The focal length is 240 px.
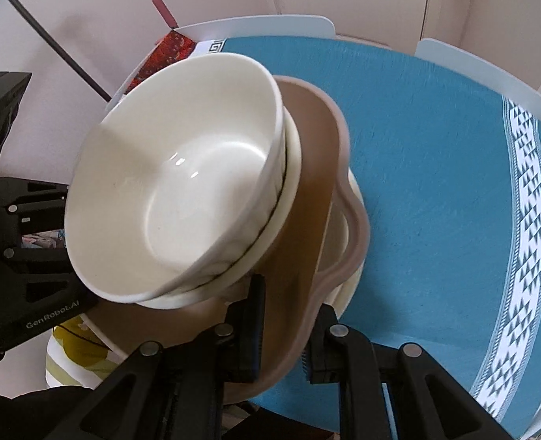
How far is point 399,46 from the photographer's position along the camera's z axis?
21.6cm

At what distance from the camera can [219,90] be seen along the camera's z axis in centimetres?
11.9

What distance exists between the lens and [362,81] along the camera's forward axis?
0.721 feet

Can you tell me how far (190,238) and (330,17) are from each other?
331 millimetres

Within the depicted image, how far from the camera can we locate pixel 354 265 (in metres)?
0.088

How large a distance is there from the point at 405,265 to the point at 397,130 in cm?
12.6

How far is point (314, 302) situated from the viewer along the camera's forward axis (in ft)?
0.268

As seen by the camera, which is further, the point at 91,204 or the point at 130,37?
the point at 130,37

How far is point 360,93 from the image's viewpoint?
216 millimetres

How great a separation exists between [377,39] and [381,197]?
21.9cm

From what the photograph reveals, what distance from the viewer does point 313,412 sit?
0.157m

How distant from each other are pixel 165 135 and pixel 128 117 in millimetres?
28

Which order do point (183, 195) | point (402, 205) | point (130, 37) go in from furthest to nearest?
point (130, 37), point (402, 205), point (183, 195)

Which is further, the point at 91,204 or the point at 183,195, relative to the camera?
the point at 183,195

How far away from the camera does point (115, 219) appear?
12.5 centimetres

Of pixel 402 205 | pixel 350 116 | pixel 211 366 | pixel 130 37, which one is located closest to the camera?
pixel 211 366

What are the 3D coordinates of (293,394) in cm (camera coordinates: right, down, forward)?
(1.9, 14.7, 16.5)

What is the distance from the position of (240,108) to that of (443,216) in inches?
6.99

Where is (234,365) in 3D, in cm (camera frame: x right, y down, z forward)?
(-1.1, 4.5, 6.5)

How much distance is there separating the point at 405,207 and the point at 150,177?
0.641 feet

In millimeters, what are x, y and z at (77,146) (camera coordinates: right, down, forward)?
(-632, -239, 579)

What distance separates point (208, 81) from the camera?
0.380ft

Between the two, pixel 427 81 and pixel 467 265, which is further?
pixel 427 81
